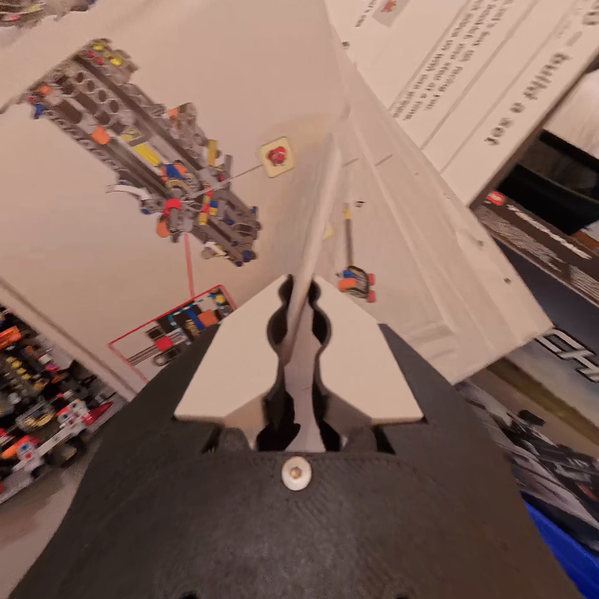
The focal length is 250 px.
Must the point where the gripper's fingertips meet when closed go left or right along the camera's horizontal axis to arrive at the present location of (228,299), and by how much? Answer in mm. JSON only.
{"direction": "left", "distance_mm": 43}

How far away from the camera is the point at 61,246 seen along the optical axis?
126mm

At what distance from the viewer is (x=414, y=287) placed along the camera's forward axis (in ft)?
0.517

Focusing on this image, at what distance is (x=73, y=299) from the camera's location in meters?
0.131

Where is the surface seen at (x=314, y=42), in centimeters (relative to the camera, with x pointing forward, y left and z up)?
(14.2, -0.8, 14.5)

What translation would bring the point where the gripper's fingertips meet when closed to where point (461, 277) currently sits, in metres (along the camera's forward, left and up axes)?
(0.001, -0.098, -0.001)

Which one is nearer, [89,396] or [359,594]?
[359,594]

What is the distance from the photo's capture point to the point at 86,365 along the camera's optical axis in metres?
0.140

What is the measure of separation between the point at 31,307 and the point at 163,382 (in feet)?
0.360

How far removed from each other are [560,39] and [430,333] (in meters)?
0.176

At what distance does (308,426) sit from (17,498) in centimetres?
26.4

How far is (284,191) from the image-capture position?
0.147 m

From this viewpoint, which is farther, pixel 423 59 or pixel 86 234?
pixel 423 59

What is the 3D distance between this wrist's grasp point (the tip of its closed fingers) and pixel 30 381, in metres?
0.275

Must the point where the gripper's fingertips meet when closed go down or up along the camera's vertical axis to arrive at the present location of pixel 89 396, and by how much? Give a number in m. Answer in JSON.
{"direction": "down", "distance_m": 0.109}

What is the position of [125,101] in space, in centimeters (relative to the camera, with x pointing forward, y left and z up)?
(12.6, 8.7, 9.9)

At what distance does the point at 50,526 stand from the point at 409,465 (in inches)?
12.56

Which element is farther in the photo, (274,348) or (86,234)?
(86,234)

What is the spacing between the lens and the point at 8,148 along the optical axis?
11.8 centimetres

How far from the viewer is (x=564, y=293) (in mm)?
143

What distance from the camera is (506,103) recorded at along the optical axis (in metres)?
0.145

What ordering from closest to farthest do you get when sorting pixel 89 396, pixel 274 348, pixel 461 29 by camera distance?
pixel 274 348, pixel 461 29, pixel 89 396

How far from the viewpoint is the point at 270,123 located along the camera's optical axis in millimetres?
141

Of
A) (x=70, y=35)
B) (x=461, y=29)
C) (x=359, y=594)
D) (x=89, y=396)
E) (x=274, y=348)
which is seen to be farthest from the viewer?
(x=89, y=396)

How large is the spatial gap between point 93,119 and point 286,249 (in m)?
0.113

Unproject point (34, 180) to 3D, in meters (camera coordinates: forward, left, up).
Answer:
(0.120, 0.127, 0.057)

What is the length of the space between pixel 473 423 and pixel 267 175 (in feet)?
0.473
